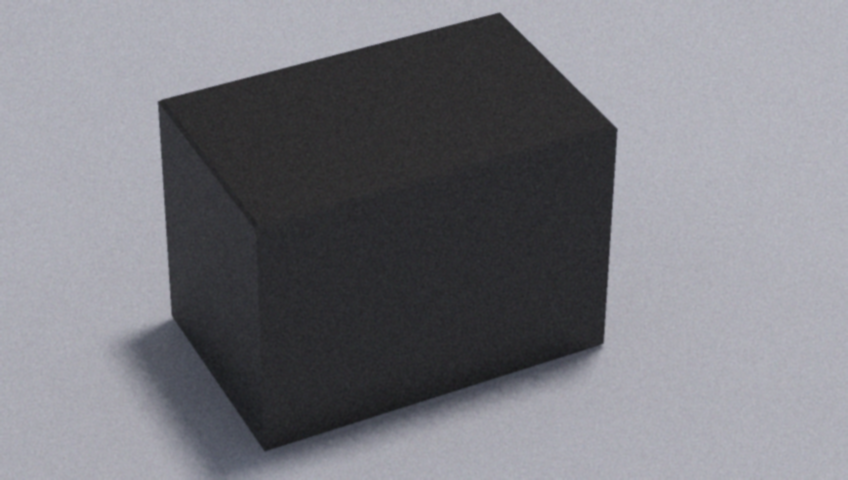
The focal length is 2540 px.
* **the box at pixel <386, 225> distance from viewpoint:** 19 in
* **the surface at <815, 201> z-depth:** 23 in
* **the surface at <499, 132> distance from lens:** 20 in
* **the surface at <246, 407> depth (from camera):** 20 in
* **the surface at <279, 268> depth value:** 19 in
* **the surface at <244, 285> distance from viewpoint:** 19 in
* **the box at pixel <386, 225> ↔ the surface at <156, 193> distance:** 4 in
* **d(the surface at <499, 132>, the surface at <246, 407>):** 3 in
